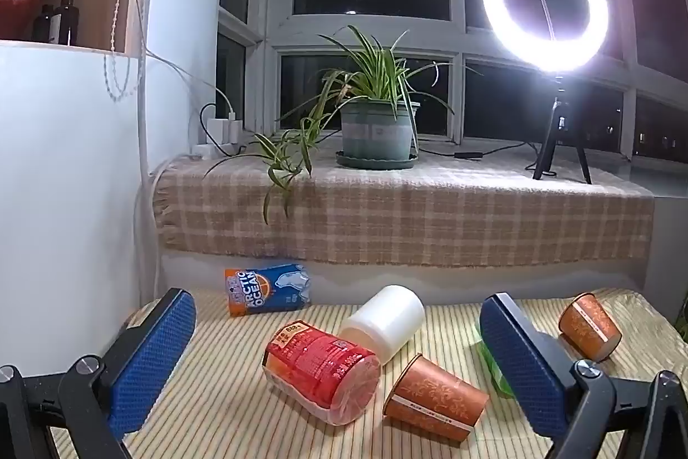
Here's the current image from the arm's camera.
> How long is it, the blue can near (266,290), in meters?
0.118
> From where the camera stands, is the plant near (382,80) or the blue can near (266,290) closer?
blue can
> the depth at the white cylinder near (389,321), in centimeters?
36.0
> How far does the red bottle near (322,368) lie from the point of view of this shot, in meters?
0.269
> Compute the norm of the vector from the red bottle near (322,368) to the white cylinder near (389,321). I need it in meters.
0.115
